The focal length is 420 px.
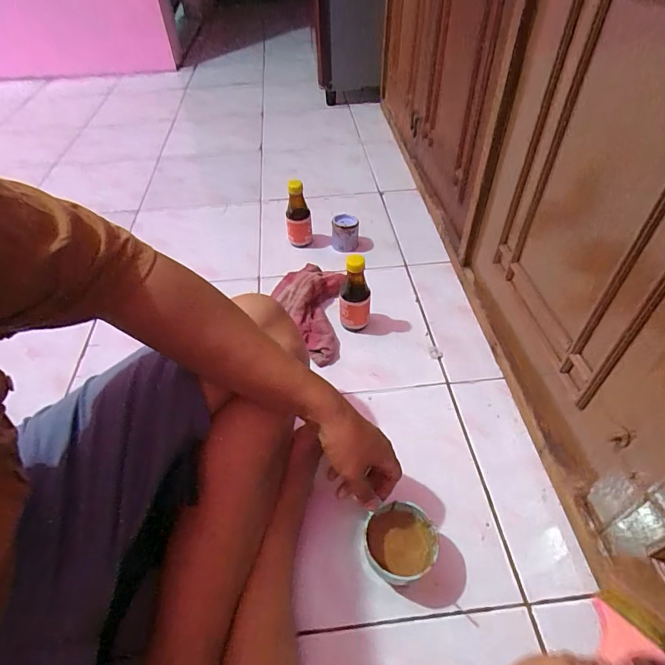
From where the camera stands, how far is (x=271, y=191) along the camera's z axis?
116.8 centimetres

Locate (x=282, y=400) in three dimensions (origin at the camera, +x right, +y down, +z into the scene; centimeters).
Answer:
(-4.9, 6.7, 41.9)

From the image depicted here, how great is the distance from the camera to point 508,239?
66.9 centimetres

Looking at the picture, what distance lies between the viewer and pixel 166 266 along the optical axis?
14.79 inches

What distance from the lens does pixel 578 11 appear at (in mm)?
457

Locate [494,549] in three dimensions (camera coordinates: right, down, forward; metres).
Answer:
(0.194, 0.260, 0.509)

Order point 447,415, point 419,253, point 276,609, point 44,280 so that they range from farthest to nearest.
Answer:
1. point 419,253
2. point 447,415
3. point 276,609
4. point 44,280

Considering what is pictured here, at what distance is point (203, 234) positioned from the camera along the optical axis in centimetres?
116.1

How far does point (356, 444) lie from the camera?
439 mm

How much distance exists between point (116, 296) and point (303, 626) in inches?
15.54

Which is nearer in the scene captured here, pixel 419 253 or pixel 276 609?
pixel 276 609

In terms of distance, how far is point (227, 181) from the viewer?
135.0 cm

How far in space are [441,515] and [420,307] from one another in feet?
1.265

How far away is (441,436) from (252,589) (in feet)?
1.062

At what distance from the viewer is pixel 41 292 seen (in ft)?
1.037

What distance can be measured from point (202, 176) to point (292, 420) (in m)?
1.184

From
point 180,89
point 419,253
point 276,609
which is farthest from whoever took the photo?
point 180,89

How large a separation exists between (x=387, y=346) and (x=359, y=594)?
38.9 cm

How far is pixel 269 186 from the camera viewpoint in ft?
3.890

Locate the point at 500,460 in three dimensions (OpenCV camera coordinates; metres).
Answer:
(0.232, 0.177, 0.588)

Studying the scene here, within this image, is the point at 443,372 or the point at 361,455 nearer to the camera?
the point at 361,455

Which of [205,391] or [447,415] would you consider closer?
[205,391]

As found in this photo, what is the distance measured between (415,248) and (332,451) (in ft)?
2.599
